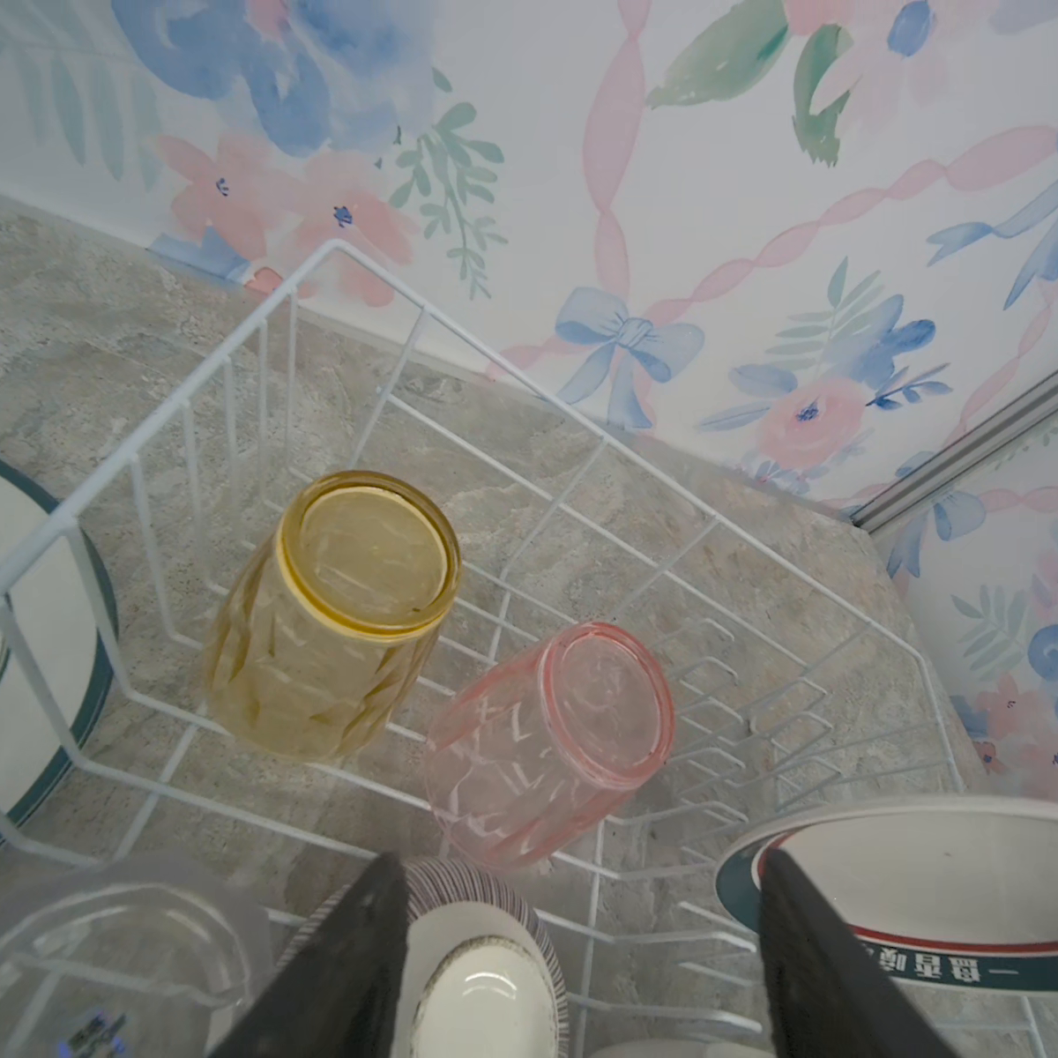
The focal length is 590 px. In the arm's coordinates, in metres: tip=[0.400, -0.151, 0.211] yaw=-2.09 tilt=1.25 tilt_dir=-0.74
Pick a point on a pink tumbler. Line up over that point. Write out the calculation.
Pink tumbler: at (547, 743)
Going straight down, the gripper lands at: (278, 1010)
Offset right in the picture ≈ 0.052 m
Offset up in the picture ≈ 0.070 m
Picture right, in the arm's axes = (cos(yaw), sin(yaw)) = (cos(-2.09), sin(-2.09)) = (-0.496, -0.868)
Picture up, in the arm's axes = (-sin(yaw), cos(yaw)) = (0.868, -0.496)
Move = offset right × picture right + offset up × picture up = 0.052 × (-0.496, -0.868) + 0.070 × (0.868, -0.496) = (0.035, -0.080) m
Target = tip + move = (0.400, -0.151) + (0.035, -0.080) = (0.435, -0.231) m
Length of the move = √(0.035² + (-0.080)²) = 0.087 m
Lined up already (within 0.02 m)? 0.087 ≥ 0.02, so no
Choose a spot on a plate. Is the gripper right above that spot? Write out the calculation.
Plate: at (981, 890)
Going straight down, the gripper lands at: (278, 1010)
Offset right in the picture ≈ 0.220 m
Offset up in the picture ≈ 0.032 m
Picture right, in the arm's axes = (cos(yaw), sin(yaw)) = (cos(-2.09), sin(-2.09)) = (-0.496, -0.868)
Picture up, in the arm's axes = (-sin(yaw), cos(yaw)) = (0.868, -0.496)
Move = offset right × picture right + offset up × picture up = 0.220 × (-0.496, -0.868) + 0.032 × (0.868, -0.496) = (-0.081, -0.207) m
Target = tip + move = (0.400, -0.151) + (-0.081, -0.207) = (0.319, -0.358) m
Length of the move = √((-0.081)² + (-0.207)²) = 0.222 m
Lined up (within 0.02 m)? 0.222 ≥ 0.02, so no
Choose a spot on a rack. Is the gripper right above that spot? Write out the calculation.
Rack: at (800, 733)
Going straight down, the gripper lands at: (278, 1010)
Offset right in the picture ≈ 0.353 m
Offset up in the picture ≈ 0.188 m
Picture right, in the arm's axes = (cos(yaw), sin(yaw)) = (cos(-2.09), sin(-2.09)) = (-0.496, -0.868)
Picture up, in the arm's axes = (-sin(yaw), cos(yaw)) = (0.868, -0.496)
Move = offset right × picture right + offset up × picture up = 0.353 × (-0.496, -0.868) + 0.188 × (0.868, -0.496) = (-0.012, -0.400) m
Target = tip + move = (0.400, -0.151) + (-0.012, -0.400) = (0.388, -0.551) m
Length of the move = √((-0.012)² + (-0.400)²) = 0.400 m
Lined up (within 0.02 m)? 0.400 ≥ 0.02, so no
